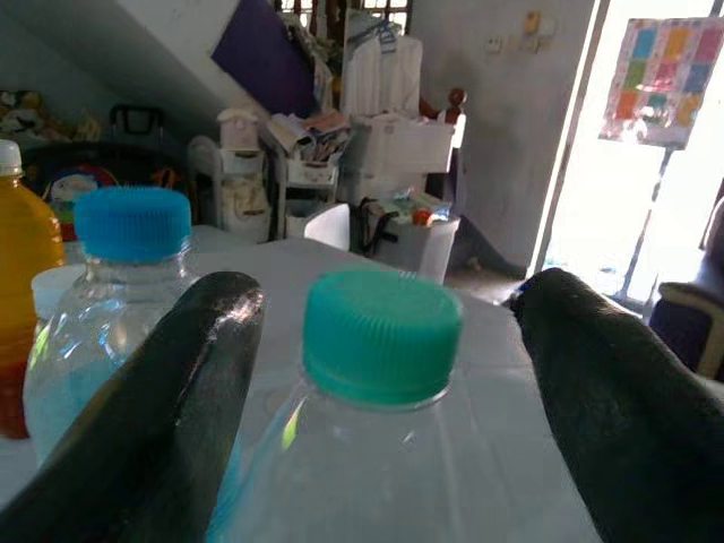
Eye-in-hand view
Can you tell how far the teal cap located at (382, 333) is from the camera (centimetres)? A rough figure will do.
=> Depth: 8 cm.
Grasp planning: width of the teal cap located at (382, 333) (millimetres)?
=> I'd put it at 30 mm.
